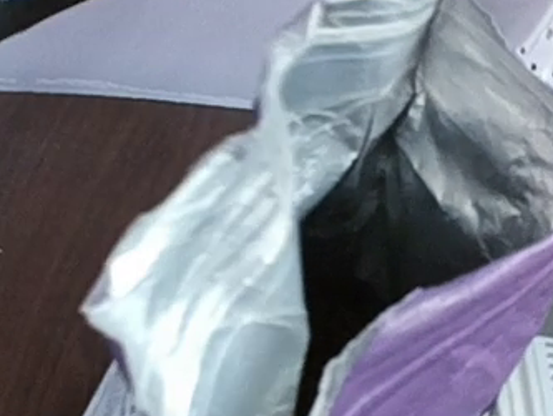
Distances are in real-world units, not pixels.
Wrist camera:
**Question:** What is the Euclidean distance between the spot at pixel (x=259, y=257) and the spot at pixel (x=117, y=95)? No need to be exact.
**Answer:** 64 cm

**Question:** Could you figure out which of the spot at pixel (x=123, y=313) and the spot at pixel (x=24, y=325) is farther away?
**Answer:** the spot at pixel (x=24, y=325)

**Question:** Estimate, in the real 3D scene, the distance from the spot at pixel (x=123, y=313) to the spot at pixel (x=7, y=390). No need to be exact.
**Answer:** 36 cm

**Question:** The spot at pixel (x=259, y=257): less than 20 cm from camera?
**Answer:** yes

